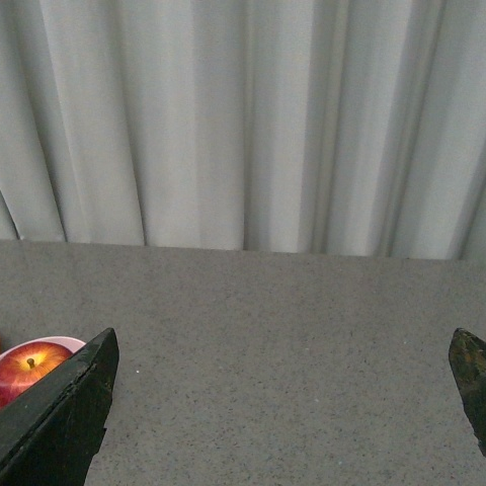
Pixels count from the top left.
Checking alignment with the apple near <30, 361>: does the arm go left or right?
Left
For the apple near <30, 361>, give the up-or-down offset from the gripper's boresight in the wrist image.
21.2 centimetres down
